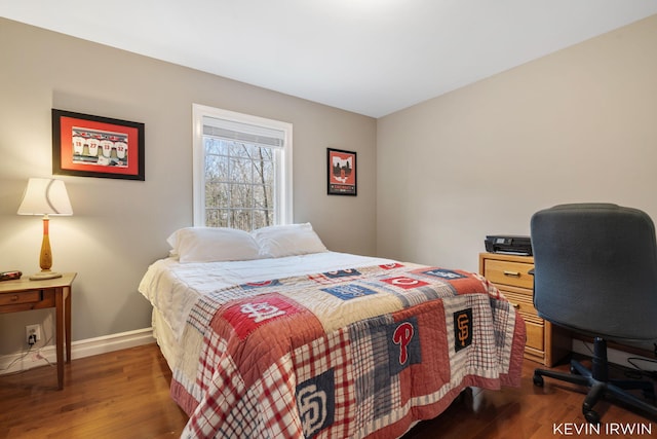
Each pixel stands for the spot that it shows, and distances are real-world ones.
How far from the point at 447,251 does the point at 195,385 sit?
2765 millimetres

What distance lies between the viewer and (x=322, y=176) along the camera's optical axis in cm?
357

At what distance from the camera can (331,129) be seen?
3.64 metres

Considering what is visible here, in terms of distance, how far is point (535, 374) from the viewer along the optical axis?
72.9 inches

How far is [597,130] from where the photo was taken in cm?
223

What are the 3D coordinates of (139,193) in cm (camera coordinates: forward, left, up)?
(249, 159, 21)

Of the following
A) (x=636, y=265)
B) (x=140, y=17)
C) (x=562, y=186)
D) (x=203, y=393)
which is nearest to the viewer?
(x=203, y=393)

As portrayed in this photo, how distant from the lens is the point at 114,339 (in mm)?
2383

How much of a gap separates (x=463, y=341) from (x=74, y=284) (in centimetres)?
273

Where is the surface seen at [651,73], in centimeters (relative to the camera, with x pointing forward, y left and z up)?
(201, -218, 98)

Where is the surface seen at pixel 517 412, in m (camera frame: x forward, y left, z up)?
(1.58, -1.00, -1.02)

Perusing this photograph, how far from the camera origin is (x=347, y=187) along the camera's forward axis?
379 centimetres

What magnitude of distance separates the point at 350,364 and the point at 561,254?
1297 millimetres

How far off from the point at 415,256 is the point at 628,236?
2.30 meters

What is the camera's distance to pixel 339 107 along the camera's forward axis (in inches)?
145

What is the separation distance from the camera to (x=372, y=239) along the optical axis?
4.07m

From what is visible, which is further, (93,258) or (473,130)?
(473,130)

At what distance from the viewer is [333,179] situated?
3648 millimetres

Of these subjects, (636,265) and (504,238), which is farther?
(504,238)

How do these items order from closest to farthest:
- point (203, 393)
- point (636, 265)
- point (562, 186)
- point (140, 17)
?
point (203, 393)
point (636, 265)
point (140, 17)
point (562, 186)

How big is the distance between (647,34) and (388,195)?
2.54 meters

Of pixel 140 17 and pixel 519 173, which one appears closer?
pixel 140 17

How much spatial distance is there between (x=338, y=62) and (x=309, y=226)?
1.59 m
